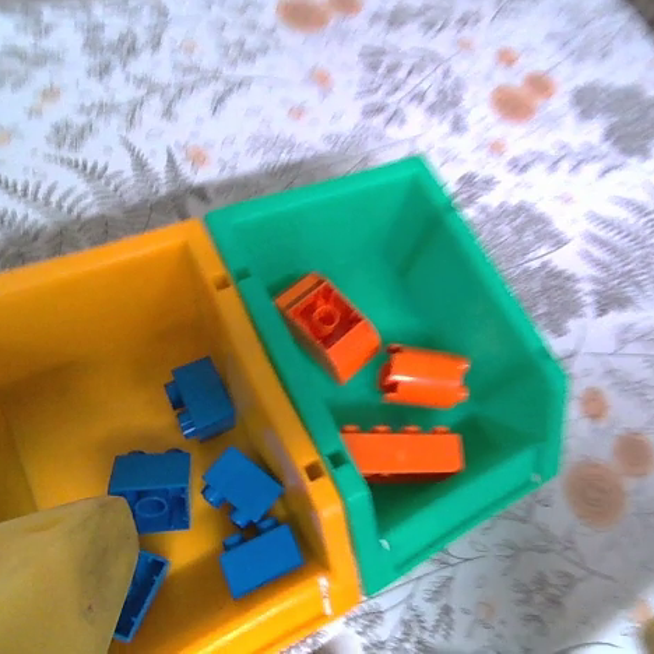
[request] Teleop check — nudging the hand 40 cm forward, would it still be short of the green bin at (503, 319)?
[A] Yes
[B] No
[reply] B
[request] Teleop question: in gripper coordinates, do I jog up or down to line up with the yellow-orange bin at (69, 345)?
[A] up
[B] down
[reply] B
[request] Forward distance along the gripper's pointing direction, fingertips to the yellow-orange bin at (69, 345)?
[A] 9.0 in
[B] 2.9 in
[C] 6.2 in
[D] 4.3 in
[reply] C
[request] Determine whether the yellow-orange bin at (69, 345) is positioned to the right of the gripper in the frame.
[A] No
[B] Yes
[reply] A
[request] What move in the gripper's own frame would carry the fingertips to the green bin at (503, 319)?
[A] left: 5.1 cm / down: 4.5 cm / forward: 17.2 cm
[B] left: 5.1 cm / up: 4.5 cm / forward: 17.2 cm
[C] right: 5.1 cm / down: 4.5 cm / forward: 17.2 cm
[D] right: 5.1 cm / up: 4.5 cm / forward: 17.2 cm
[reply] C
